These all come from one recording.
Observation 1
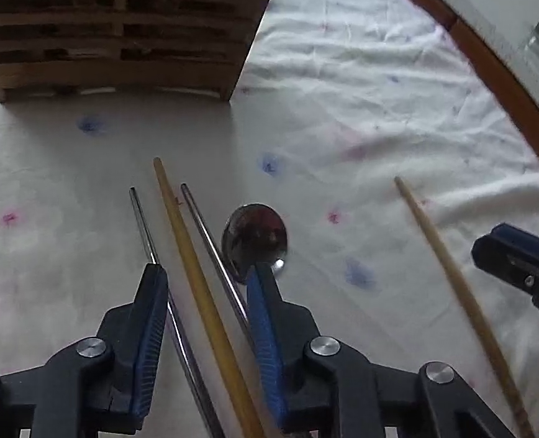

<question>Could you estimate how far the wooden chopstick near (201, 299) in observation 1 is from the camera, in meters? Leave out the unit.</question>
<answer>0.169</answer>
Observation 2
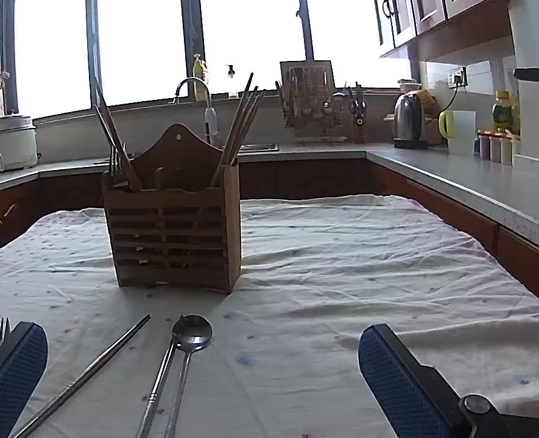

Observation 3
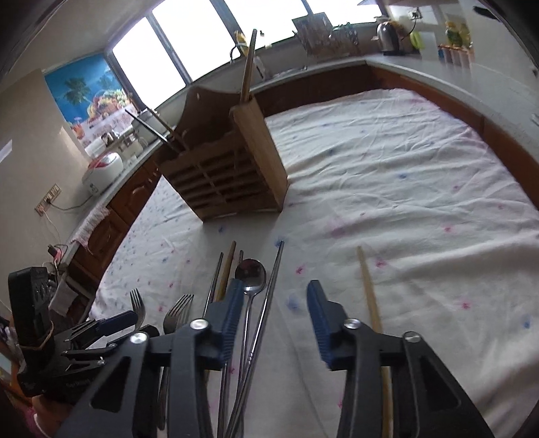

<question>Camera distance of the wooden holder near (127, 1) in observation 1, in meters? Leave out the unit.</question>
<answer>0.155</answer>
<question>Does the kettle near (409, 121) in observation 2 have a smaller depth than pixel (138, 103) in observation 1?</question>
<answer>no</answer>
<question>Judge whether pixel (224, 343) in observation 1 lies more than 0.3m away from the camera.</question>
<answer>no</answer>
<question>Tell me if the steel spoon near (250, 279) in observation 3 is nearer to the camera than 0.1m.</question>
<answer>no</answer>
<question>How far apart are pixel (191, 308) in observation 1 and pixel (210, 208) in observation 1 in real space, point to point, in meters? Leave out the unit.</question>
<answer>0.054</answer>
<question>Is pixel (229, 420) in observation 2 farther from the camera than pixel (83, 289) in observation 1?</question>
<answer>yes</answer>
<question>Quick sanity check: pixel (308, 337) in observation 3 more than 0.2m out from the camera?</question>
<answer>no</answer>
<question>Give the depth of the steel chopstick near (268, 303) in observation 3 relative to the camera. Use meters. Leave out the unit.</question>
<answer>0.172</answer>
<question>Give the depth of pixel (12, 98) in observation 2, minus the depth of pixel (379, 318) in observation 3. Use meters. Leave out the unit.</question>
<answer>1.767</answer>
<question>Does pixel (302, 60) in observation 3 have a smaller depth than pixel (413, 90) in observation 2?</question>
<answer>yes</answer>
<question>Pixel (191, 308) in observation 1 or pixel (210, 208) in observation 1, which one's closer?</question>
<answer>pixel (191, 308) in observation 1</answer>
